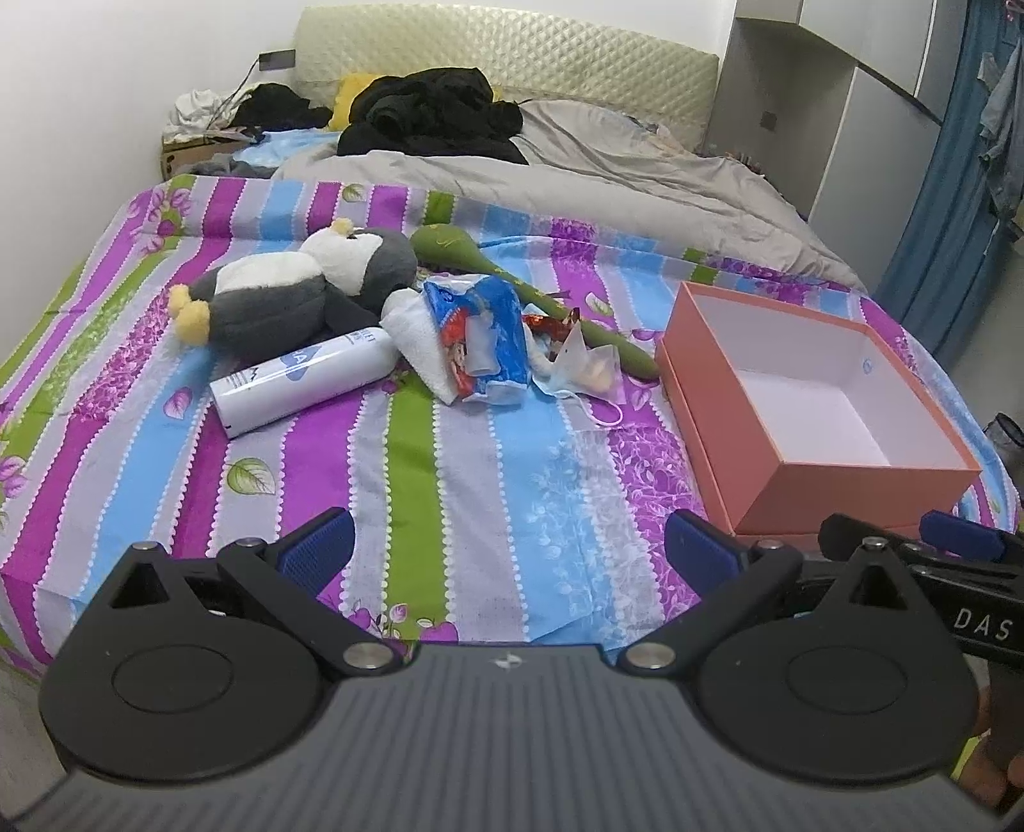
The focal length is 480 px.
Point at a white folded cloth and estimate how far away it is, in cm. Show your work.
Position in the image: (416, 333)
Endpoints: (403, 357), (439, 339)
Apparent size = √((439 - 403)² + (357 - 339)²) = 40 px
True size ≈ 4.2 cm
Distance from the camera = focal length · true size / apparent size = 480 · 4.2 / 40 = 50.4 cm
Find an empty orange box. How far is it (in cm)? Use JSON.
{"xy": [851, 482], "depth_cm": 33.5}
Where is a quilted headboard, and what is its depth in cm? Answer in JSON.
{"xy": [512, 57], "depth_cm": 160.4}
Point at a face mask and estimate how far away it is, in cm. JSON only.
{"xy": [576, 378], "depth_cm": 52.8}
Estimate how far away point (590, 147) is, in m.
1.079
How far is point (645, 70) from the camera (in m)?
1.632
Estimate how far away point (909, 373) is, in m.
0.477
